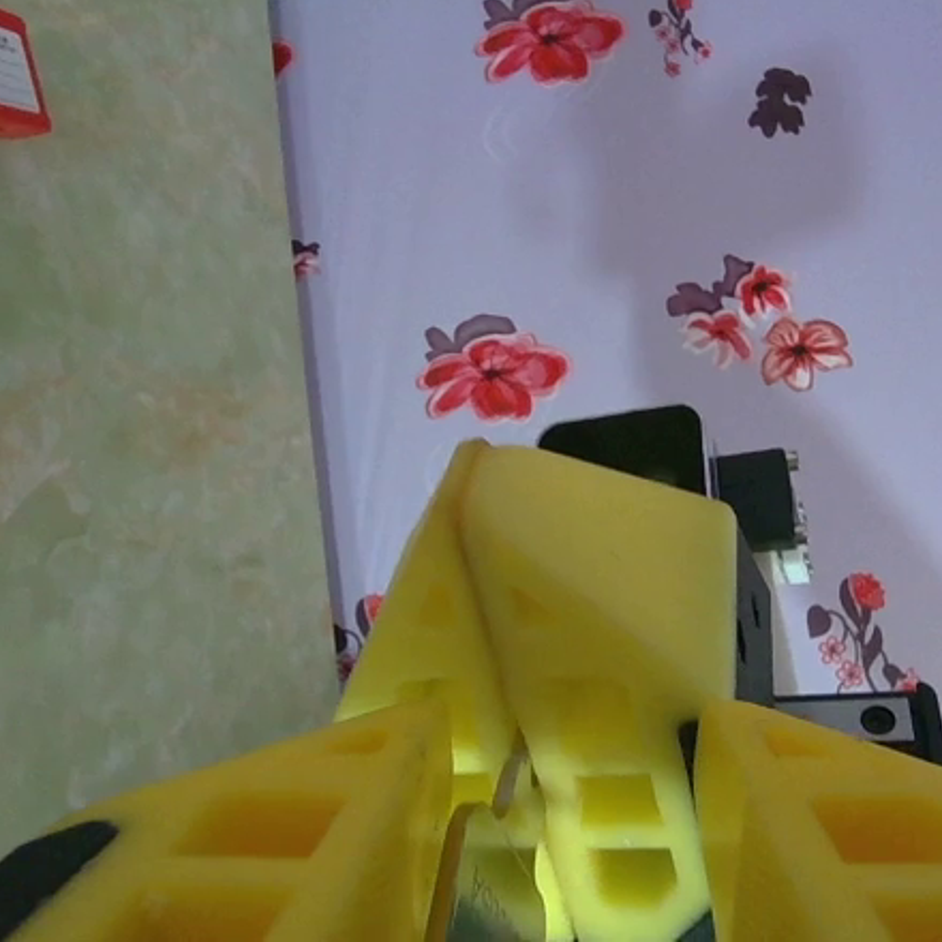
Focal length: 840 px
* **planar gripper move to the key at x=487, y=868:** Left by 1.0 cm / down by 1.8 cm.
